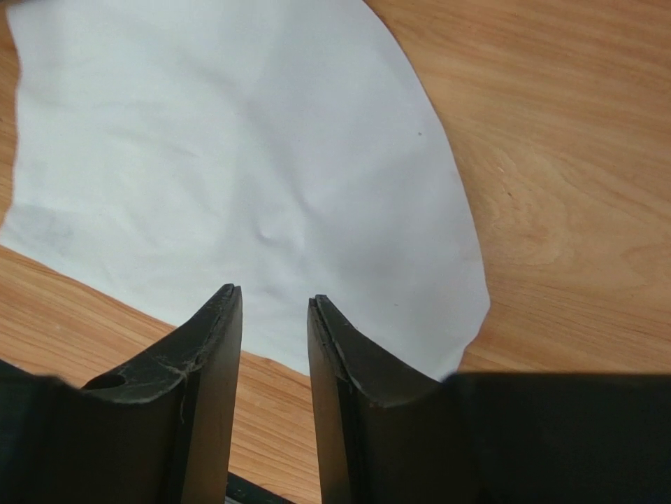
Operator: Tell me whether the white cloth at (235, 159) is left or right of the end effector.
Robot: left
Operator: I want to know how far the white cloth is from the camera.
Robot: about 19.2 cm
